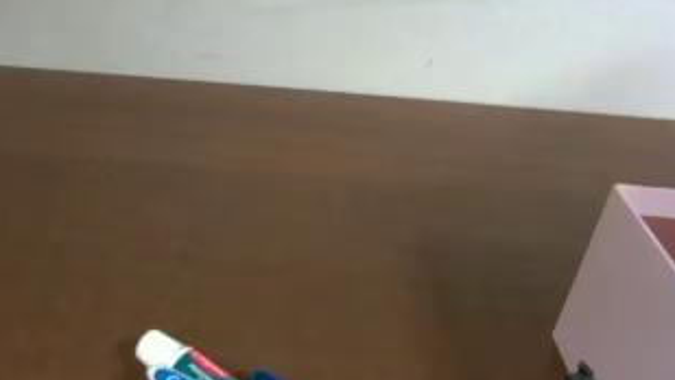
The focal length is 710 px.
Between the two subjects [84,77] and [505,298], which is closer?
[505,298]

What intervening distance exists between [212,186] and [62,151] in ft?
0.373

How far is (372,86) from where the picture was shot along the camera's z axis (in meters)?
0.633

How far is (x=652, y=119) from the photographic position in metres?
0.671

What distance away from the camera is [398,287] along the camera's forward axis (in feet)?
1.353

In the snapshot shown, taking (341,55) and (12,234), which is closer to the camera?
(12,234)

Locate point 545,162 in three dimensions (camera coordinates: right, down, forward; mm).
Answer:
(153, -21, 572)

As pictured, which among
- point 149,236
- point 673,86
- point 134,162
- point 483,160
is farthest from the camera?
point 673,86

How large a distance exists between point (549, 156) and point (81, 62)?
394mm

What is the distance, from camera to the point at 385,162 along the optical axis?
0.536 m

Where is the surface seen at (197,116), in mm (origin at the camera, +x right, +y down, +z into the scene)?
(-112, -58, 557)

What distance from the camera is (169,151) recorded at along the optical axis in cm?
50.2

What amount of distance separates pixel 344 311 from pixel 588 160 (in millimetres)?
287

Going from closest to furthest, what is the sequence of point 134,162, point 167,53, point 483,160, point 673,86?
point 134,162 < point 483,160 < point 167,53 < point 673,86

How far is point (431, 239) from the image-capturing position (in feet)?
1.506

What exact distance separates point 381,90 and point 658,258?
360mm

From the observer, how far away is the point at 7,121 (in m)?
0.505

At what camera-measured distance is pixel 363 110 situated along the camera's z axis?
0.611 meters

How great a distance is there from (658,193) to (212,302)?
21.8 cm

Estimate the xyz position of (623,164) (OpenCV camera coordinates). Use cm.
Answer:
(21.4, -2.0, 58.7)

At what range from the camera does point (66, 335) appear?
334 mm

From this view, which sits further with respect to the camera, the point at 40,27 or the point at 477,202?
the point at 40,27

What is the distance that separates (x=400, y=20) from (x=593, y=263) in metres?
0.307
